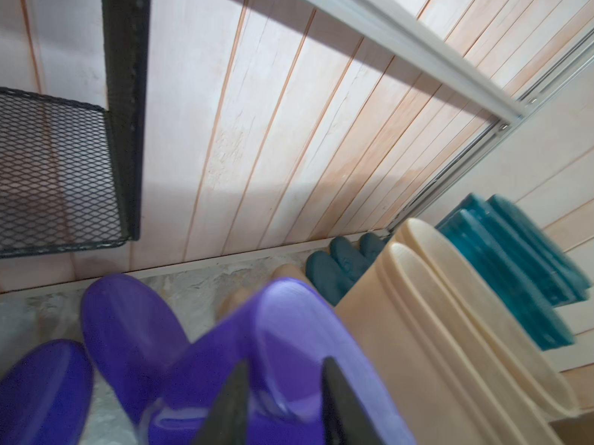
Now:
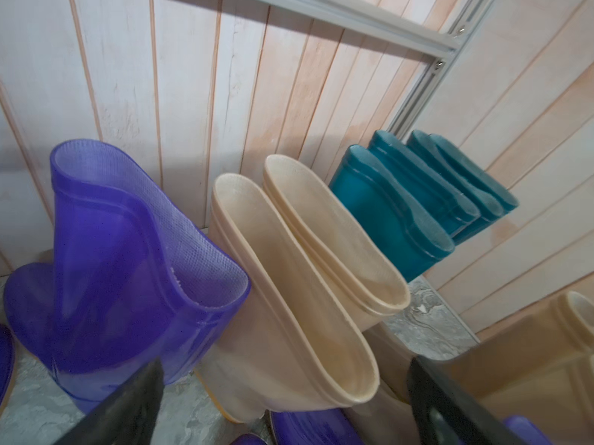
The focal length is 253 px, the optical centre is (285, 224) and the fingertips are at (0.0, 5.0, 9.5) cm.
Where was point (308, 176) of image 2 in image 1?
[447, 245]
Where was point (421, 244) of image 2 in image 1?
[544, 330]
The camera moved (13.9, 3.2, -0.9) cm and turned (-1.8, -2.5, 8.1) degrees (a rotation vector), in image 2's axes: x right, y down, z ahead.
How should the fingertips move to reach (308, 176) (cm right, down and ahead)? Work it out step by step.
In image 1: (447, 245)
Lens distortion: small
Corrected for the turn = (447, 245) rotated by (1.8, 2.5, -8.1) degrees = (464, 213)
Parallax in x = 464 - 308 = 156 px
Pixels from centre = 464 - 285 = 179 px
Depth = (focal length * move right - pixels from centre * move ahead) / parallax = (253 * 13.9 - 179 * (-0.9)) / 156 = (3516.7 - (-161.1)) / 156 = 3677.8 / 156 = 23.6 cm
Right of the camera: about 2.1 cm
Down from the camera: about -4.3 cm
Offset = (right, down, depth) - fingertips = (2.1, -4.3, 23.6) - (0.0, 5.0, 9.5) = (2.1, -9.3, 14.1) cm
Between the fingers? no
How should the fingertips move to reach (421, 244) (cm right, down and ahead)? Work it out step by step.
In image 1: (544, 330)
Lens distortion: small
Corrected for the turn = (544, 330) rotated by (1.8, 2.5, -8.1) degrees = (577, 286)
Parallax in x = 577 - 421 = 156 px
Pixels from centre = 577 - 285 = 292 px
Depth = (focal length * move right - pixels from centre * move ahead) / parallax = (253 * 13.9 - 292 * (-0.9)) / 156 = (3516.7 - (-262.8)) / 156 = 3779.5 / 156 = 24.2 cm
Right of the camera = (x - centre x) * depth / focal length = (421 - 285) * 24.2 / 253 = 13.0 cm
Down from the camera = (y - centre y) * depth / focal length = (244 - 224) * 24.2 / 253 = 1.9 cm
Offset = (right, down, depth) - fingertips = (13.0, 1.9, 24.2) - (0.0, 5.0, 9.5) = (13.0, -3.1, 14.7) cm
Between the fingers? no
